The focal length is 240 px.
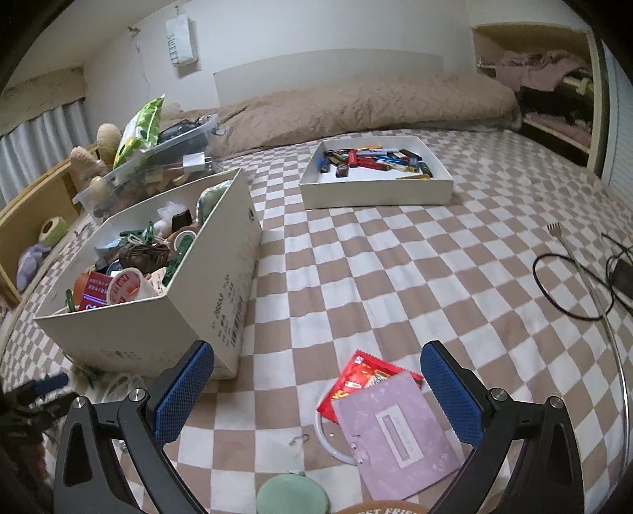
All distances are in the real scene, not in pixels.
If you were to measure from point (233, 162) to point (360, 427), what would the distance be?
865 millimetres

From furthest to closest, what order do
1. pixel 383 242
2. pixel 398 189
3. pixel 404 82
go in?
pixel 404 82 → pixel 398 189 → pixel 383 242

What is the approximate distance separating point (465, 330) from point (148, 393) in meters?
0.241

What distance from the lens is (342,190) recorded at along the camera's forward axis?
38.7 cm

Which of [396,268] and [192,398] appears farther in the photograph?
[396,268]

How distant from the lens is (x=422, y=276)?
10.26 inches

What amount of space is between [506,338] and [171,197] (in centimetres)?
48.4

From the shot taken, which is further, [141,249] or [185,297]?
[141,249]

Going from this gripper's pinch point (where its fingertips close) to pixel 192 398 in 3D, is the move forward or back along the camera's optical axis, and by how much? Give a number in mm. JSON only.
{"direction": "back", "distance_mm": 50}

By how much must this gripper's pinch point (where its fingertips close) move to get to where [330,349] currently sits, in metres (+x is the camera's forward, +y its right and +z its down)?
(0.084, 0.010, 0.034)

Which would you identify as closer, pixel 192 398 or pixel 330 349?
pixel 192 398

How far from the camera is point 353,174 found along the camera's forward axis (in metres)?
0.506

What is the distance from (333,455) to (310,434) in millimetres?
25

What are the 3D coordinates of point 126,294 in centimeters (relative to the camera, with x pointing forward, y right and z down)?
(17.8, -18.3, 2.2)

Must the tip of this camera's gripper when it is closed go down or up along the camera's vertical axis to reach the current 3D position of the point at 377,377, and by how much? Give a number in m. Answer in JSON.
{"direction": "down", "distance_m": 0.048}

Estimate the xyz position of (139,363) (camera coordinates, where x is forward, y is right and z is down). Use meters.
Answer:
(0.184, -0.181, 0.093)

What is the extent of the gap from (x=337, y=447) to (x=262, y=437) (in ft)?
0.197

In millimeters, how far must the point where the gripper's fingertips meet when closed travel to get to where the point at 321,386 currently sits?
82

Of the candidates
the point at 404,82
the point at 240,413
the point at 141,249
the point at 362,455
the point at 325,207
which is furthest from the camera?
the point at 404,82

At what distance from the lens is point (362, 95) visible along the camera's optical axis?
0.702 m

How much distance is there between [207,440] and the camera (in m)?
0.155

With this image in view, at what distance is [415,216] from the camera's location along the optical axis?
0.355m

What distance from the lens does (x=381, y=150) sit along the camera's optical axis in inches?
21.87

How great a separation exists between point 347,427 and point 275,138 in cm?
88.3

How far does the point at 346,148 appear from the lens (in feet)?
1.996

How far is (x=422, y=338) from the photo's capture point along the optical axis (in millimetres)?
203

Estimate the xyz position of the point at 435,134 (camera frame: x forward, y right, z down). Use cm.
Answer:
(69.9, 41.7, -48.9)
